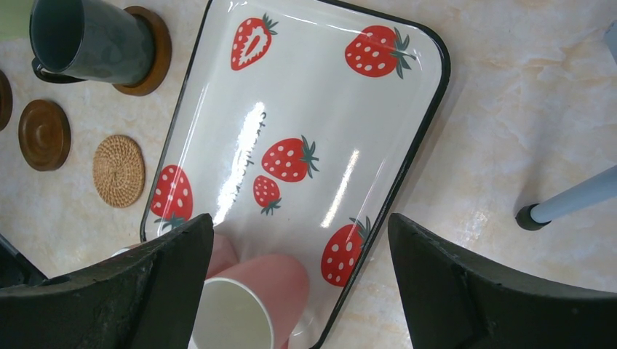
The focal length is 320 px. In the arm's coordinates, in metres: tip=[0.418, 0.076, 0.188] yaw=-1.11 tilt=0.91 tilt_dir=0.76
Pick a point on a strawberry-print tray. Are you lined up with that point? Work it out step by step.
Strawberry-print tray: at (318, 75)
Where the gripper would land, going straight down: (364, 196)
Offset right in the image ≈ -0.046 m
Offset up in the image ≈ 0.119 m
Image right, in the arm's axes = (cos(yaw), sin(yaw)) = (cos(-1.11), sin(-1.11)) = (0.445, -0.896)
Image up, in the arm's axes = (-sin(yaw), cos(yaw)) = (0.896, 0.445)
Move = offset right × image right + offset up × image up = -0.046 × (0.445, -0.896) + 0.119 × (0.896, 0.445) = (0.086, 0.094) m
Target = tip + move = (0.418, 0.076) + (0.086, 0.094) = (0.504, 0.170) m
Distance to move = √(0.086² + 0.094²) = 0.127 m
Lined up (within 0.02 m)? 0.127 ≥ 0.02, so no
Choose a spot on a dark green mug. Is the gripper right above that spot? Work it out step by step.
Dark green mug: at (91, 41)
Where the gripper would land, going straight down: (364, 196)
Offset right in the image ≈ -0.258 m
Offset up in the image ≈ 0.150 m
Image right, in the arm's axes = (cos(yaw), sin(yaw)) = (cos(-1.11), sin(-1.11)) = (0.445, -0.896)
Image up, in the arm's axes = (-sin(yaw), cos(yaw)) = (0.896, 0.445)
Move = offset right × image right + offset up × image up = -0.258 × (0.445, -0.896) + 0.150 × (0.896, 0.445) = (0.020, 0.298) m
Target = tip + move = (0.418, 0.076) + (0.020, 0.298) = (0.438, 0.374) m
Distance to move = √(0.020² + 0.298²) = 0.299 m
Lined up (within 0.02 m)? 0.299 ≥ 0.02, so no
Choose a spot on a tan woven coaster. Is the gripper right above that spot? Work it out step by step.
Tan woven coaster: at (118, 172)
Where the gripper would land, going straight down: (364, 196)
Offset right in the image ≈ -0.334 m
Offset up in the image ≈ 0.020 m
Image right, in the arm's axes = (cos(yaw), sin(yaw)) = (cos(-1.11), sin(-1.11)) = (0.445, -0.896)
Image up, in the arm's axes = (-sin(yaw), cos(yaw)) = (0.896, 0.445)
Move = offset right × image right + offset up × image up = -0.334 × (0.445, -0.896) + 0.020 × (0.896, 0.445) = (-0.131, 0.308) m
Target = tip + move = (0.418, 0.076) + (-0.131, 0.308) = (0.287, 0.384) m
Distance to move = √((-0.131)² + 0.308²) = 0.335 m
Lined up (within 0.02 m)? 0.335 ≥ 0.02, so no
